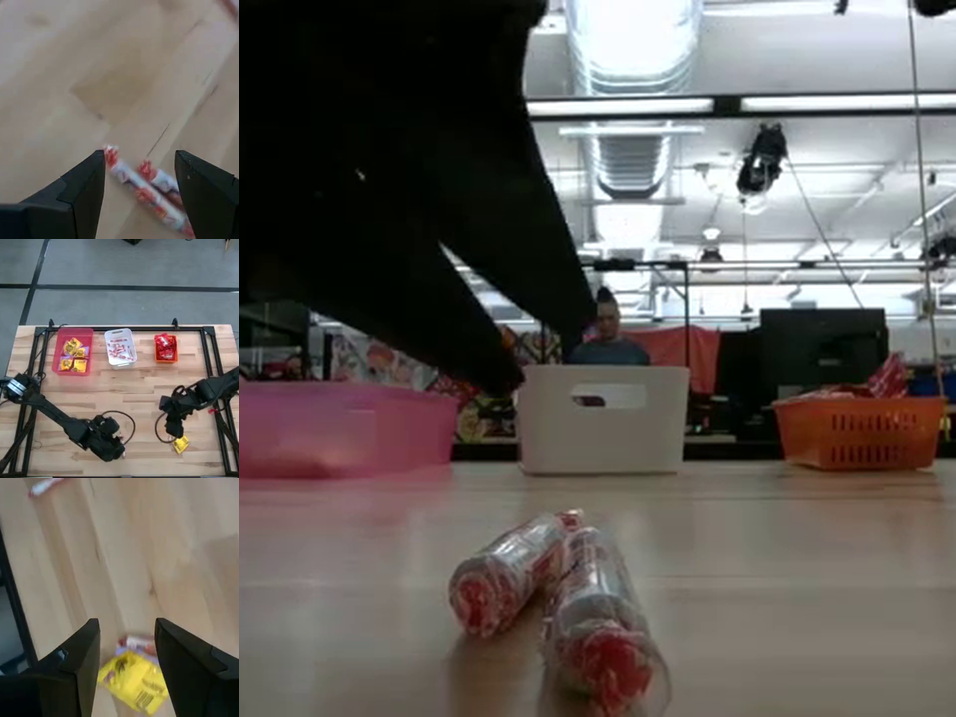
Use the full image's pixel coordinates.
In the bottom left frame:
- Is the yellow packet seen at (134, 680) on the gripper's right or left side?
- Right, as far as I can tell.
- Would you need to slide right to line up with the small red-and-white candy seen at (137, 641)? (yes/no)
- yes
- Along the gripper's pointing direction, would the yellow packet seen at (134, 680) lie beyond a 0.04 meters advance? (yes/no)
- yes
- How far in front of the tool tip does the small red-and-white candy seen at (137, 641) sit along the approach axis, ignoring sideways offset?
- 11.2 centimeters forward.
